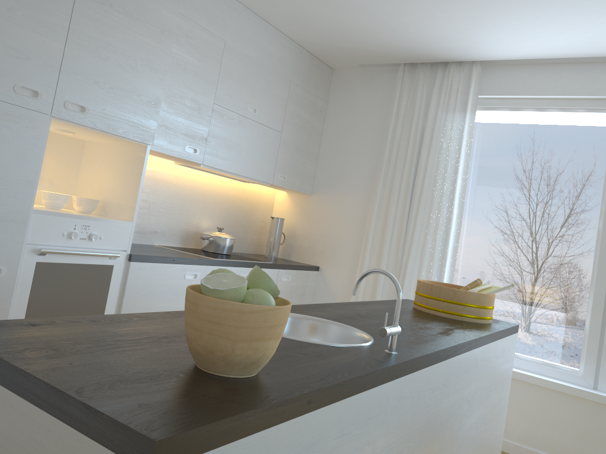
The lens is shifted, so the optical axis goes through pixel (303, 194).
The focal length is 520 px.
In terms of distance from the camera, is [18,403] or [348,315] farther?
[348,315]

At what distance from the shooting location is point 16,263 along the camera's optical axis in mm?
2302

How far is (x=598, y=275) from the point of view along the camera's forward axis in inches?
135

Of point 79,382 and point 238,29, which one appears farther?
point 238,29

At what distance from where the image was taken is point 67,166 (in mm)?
3081

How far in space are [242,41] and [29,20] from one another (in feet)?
5.39

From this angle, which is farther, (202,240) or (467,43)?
(202,240)

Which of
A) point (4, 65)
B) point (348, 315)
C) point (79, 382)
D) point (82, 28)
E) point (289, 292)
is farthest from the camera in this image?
point (289, 292)

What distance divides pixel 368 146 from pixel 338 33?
1.00 m

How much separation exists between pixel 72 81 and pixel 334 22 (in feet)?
6.27

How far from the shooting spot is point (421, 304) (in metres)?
2.52

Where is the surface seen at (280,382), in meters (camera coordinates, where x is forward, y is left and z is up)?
(0.97, 0.04, -0.35)

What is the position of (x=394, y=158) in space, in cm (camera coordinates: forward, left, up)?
(421, -73, 29)

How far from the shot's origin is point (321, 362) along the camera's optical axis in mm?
1174

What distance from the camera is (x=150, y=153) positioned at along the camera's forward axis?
11.1ft

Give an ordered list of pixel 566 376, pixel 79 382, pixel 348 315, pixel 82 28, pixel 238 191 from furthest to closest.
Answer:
pixel 238 191 → pixel 566 376 → pixel 82 28 → pixel 348 315 → pixel 79 382

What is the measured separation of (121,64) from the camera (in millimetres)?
2636

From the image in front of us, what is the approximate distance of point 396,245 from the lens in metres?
4.07

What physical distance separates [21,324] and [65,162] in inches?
86.9

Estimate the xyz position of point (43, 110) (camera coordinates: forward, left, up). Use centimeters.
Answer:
(233, 115, 37)

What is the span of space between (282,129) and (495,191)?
169 cm

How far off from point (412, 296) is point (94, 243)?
2.31 metres

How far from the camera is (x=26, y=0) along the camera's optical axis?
2217mm
